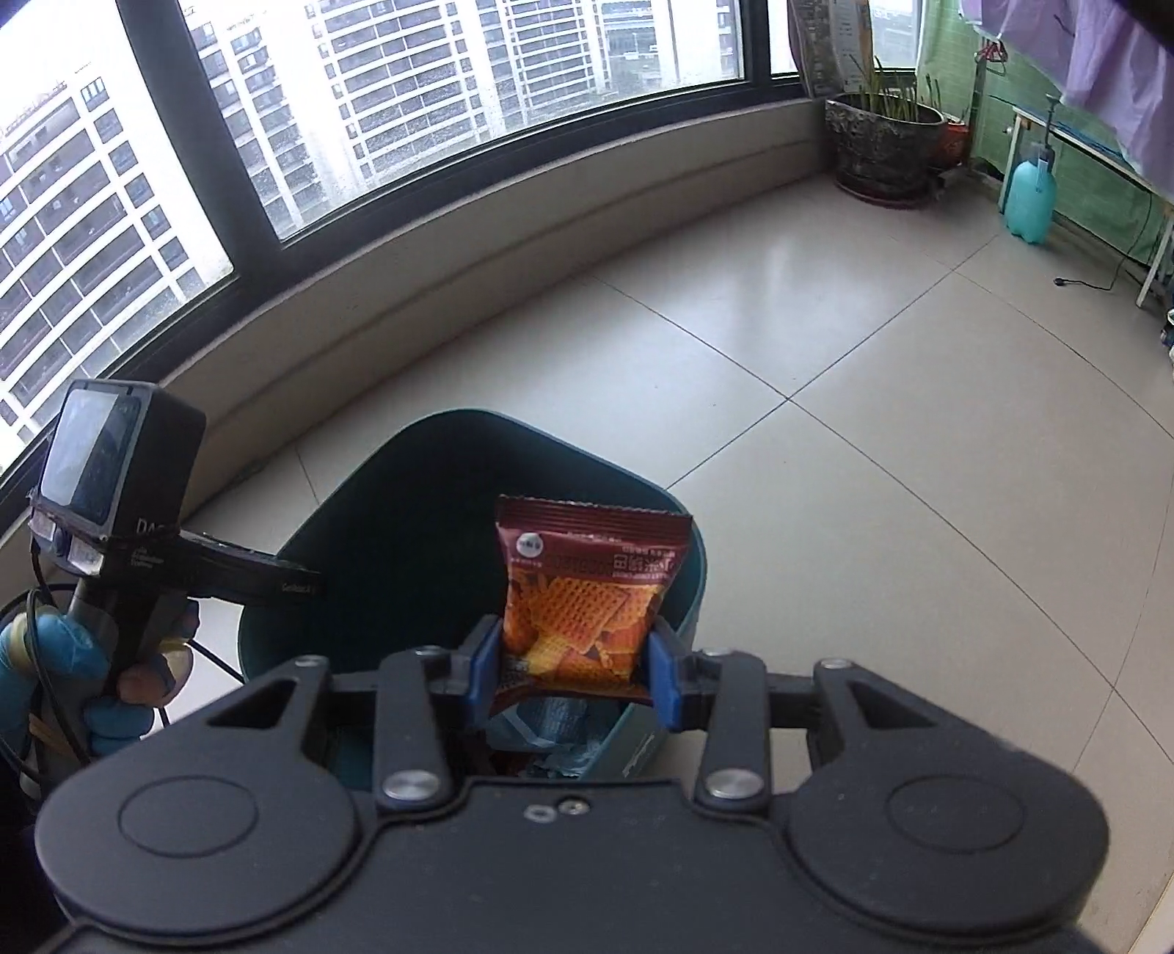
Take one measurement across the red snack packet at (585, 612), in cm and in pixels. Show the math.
Physical span ≈ 4.6 cm
Edges: (579, 686), (595, 504)
Apparent span = √((595 - 579)² + (686 - 504)²) = 183 px
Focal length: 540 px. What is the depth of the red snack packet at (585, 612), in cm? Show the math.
Distance = focal length · physical span / apparent span = 540 · 4.6 / 183 = 13.6 cm
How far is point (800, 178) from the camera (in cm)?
112.4
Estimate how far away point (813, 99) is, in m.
1.001
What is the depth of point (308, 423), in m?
0.855
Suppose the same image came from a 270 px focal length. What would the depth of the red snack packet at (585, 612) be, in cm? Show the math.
Distance = focal length · physical span / apparent span = 270 · 4.6 / 183 = 6.8 cm
